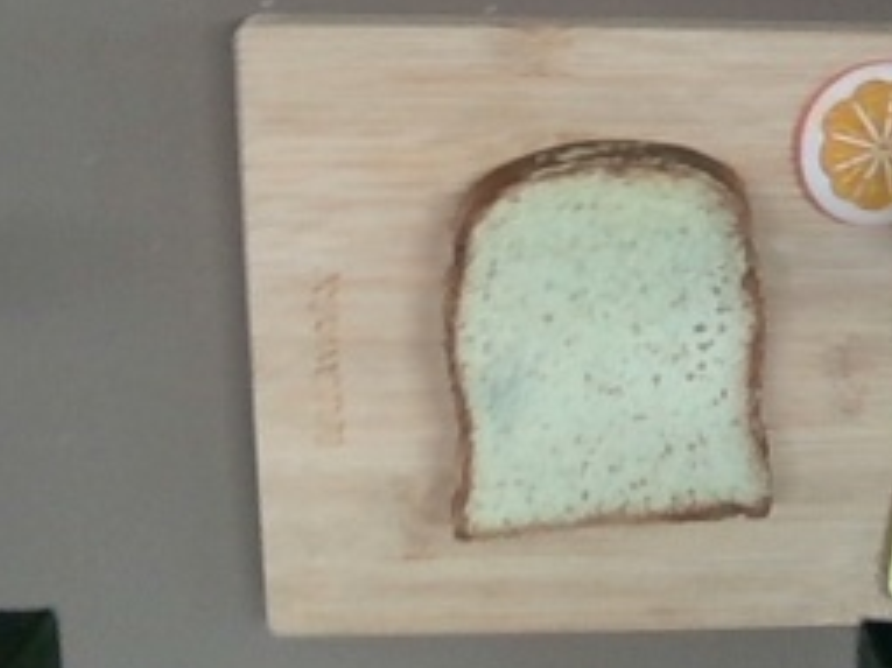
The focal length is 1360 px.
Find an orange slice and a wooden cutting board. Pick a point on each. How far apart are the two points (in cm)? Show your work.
Orange slice: at (883, 127), depth: about 45.7 cm
Wooden cutting board: at (369, 117), depth: about 45.0 cm
Gap in the image plane: about 17.2 cm
Depth gap = 45.7 - 45.0 = 0.7 cm
Straight-line distance = sqrt(gap in the image plane^2 + depth gap^2) = sqrt(17.2^2 + 0.7^2) = 17.2 cm
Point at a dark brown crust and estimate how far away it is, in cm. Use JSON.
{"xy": [571, 155], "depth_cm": 44.8}
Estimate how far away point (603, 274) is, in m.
0.46
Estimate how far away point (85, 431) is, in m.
0.50
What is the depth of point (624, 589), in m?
0.52
